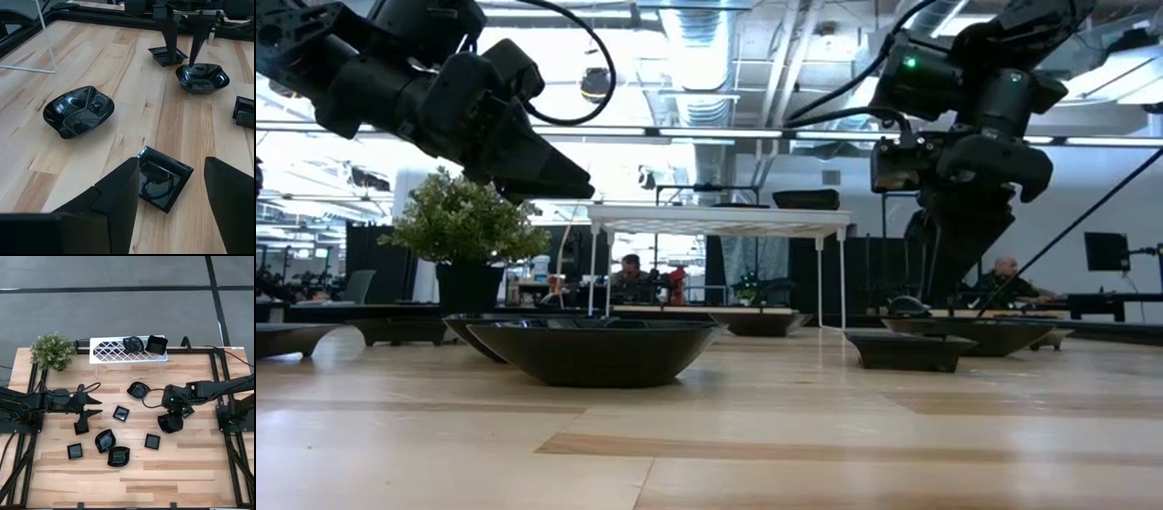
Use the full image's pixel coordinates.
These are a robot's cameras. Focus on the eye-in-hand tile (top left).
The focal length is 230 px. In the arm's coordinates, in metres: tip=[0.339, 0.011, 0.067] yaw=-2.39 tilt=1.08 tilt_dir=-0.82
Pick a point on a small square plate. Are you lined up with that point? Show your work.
Small square plate: pixel (162, 178)
Where the gripper would land, going straight down: (164, 245)
Offset right in the picture ≈ -0.001 m
Offset up in the picture ≈ 0.066 m
Picture right, in the arm's axes = (cos(yaw), sin(yaw)) = (cos(-2.39), sin(-2.39)) = (-0.731, -0.683)
Picture up, in the arm's axes = (-sin(yaw), cos(yaw)) = (0.683, -0.731)
Move = offset right × picture right + offset up × picture up = -0.001 × (-0.731, -0.683) + 0.066 × (0.683, -0.731) = (0.046, -0.048) m
Target = tip + move = (0.339, 0.011) + (0.046, -0.048) = (0.385, -0.037) m
Distance to move = √(0.046² + (-0.048)²) = 0.066 m
Lined up (within 0.02 m)? 0.066 ≥ 0.02, so no
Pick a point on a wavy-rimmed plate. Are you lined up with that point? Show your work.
Wavy-rimmed plate: pixel (78, 111)
Where the gripper would land, going straight down: (164, 245)
Offset right in the picture ≈ -0.108 m
Offset up in the picture ≈ 0.157 m
Picture right, in the arm's axes = (cos(yaw), sin(yaw)) = (cos(-2.39), sin(-2.39)) = (-0.731, -0.683)
Picture up, in the arm's axes = (-sin(yaw), cos(yaw)) = (0.683, -0.731)
Move = offset right × picture right + offset up × picture up = -0.108 × (-0.731, -0.683) + 0.157 × (0.683, -0.731) = (0.186, -0.041) m
Target = tip + move = (0.339, 0.011) + (0.186, -0.041) = (0.525, -0.030) m
Distance to move = √(0.186² + (-0.041)²) = 0.190 m
Lined up (within 0.02 m)? 0.190 ≥ 0.02, so no
